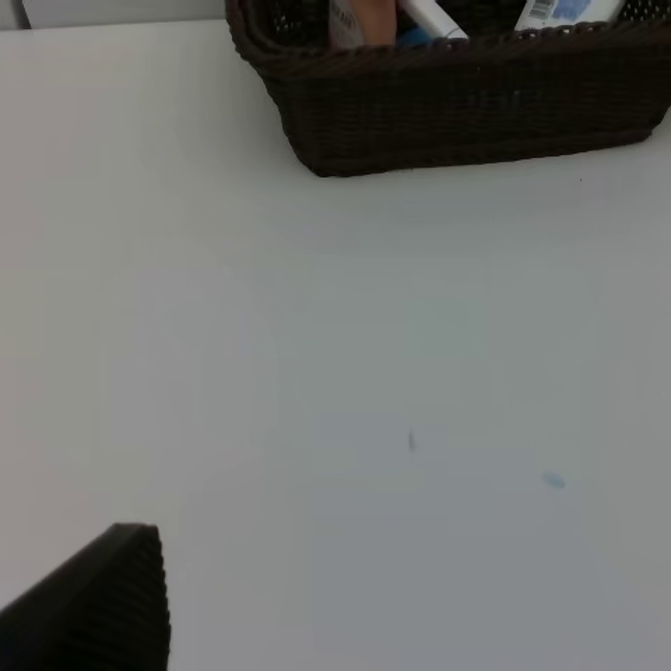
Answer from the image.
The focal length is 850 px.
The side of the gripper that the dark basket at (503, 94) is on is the right.
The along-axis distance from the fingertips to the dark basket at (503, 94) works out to 0.37 metres.
